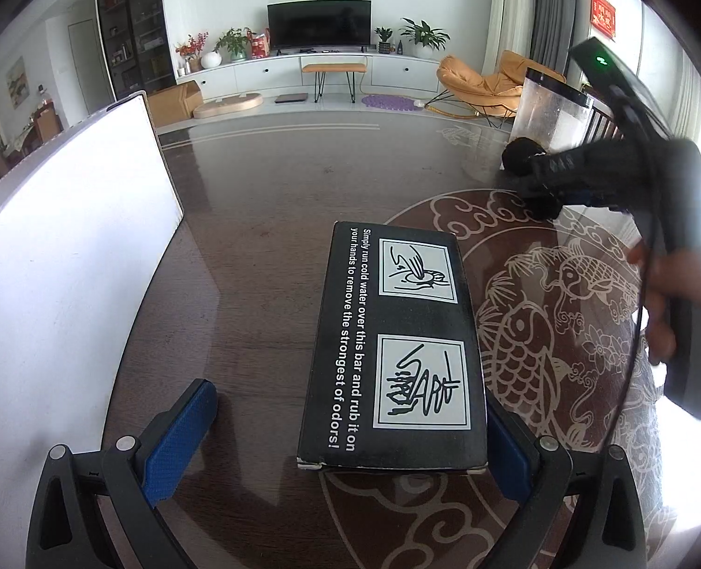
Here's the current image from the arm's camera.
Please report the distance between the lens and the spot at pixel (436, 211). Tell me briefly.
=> Around 17.6 cm.
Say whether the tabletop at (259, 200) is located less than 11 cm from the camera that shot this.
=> No
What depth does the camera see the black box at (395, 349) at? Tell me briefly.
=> 8.9 cm, roughly.
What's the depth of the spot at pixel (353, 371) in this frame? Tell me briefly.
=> Roughly 8.3 cm.
